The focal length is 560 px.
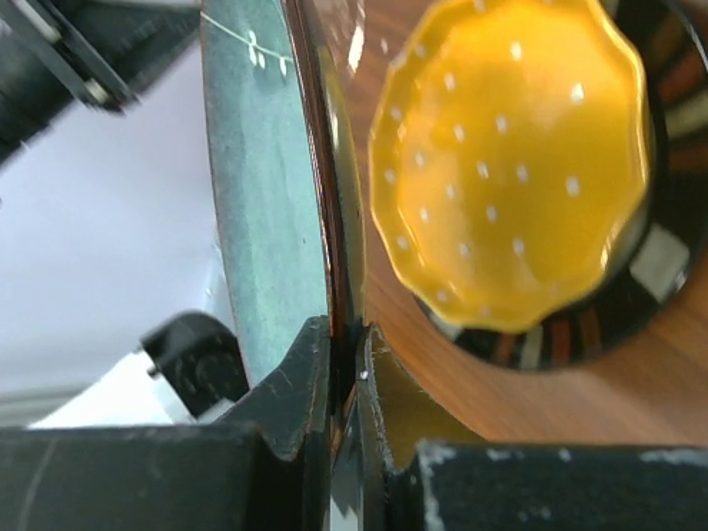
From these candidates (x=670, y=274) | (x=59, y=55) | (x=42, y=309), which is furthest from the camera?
(x=42, y=309)

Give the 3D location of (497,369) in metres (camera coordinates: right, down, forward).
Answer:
(0.092, 0.067, 0.362)

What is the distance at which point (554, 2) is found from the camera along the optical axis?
0.282 metres

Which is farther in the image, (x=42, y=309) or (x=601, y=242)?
(x=42, y=309)

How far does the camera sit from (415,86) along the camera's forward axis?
372 millimetres

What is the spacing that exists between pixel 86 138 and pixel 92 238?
0.128 meters

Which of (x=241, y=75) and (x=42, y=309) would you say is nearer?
(x=241, y=75)

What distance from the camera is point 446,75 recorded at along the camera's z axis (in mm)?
352

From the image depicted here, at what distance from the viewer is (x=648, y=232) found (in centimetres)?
26.0

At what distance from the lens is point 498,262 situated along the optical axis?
327 millimetres

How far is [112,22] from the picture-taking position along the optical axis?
34.4 centimetres

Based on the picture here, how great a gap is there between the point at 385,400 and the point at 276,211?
0.101m

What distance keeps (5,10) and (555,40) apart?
0.307m

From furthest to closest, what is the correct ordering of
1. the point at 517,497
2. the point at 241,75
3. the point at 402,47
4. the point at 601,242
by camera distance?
the point at 402,47 → the point at 601,242 → the point at 241,75 → the point at 517,497

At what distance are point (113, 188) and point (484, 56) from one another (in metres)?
0.500

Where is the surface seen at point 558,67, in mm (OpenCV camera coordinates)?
(105, -102, 288)

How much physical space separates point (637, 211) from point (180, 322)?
0.368 metres

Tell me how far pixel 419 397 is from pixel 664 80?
0.230 m

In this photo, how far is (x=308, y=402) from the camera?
90 millimetres

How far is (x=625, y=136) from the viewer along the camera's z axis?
260mm

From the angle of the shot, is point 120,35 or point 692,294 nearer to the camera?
point 692,294

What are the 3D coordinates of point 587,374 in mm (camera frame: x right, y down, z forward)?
(127, 59, 307)

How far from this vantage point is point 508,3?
12.06 inches
